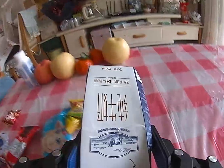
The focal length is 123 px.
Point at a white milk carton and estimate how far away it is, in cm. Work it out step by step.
Position in the image: (116, 126)
Opposite edges: (81, 130), (151, 130)
Apparent span = 151 - 81 = 70 px
True span: about 5.6 cm
Depth = focal length * true span / apparent span = 123 * 5.6 / 70 = 9.8 cm
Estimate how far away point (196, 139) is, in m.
0.16
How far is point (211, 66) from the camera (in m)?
0.28
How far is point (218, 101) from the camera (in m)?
0.20
